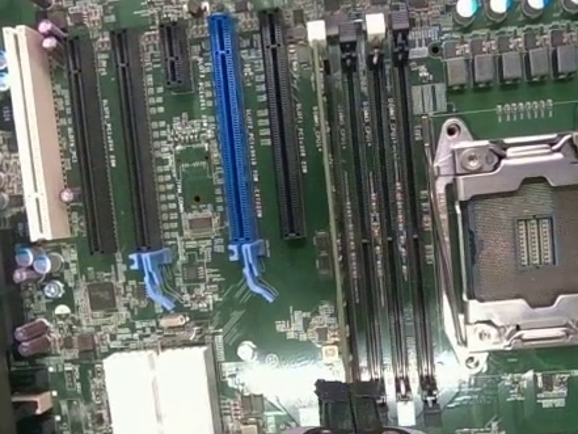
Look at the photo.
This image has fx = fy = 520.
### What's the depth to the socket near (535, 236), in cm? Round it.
20 cm from the camera.

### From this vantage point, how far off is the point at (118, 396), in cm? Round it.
Roughly 22 cm.

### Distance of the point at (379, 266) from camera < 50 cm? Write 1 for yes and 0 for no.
1

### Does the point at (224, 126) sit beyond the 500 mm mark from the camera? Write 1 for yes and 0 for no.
0

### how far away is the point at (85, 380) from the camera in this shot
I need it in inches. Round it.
It's roughly 9 in from the lens.

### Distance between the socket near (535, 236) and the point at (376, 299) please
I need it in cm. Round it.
Around 7 cm.

